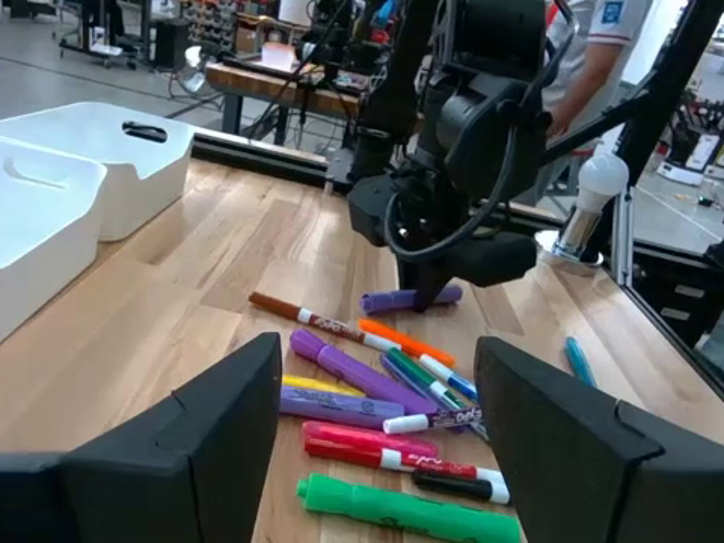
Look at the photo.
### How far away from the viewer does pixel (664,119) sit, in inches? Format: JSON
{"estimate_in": 27}

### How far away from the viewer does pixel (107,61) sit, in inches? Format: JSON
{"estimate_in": 195}

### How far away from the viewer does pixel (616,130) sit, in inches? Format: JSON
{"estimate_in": 28}

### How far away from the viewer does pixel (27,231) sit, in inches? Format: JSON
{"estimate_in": 17}

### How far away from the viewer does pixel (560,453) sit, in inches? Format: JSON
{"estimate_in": 3}

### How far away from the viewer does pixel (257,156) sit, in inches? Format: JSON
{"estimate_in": 30}

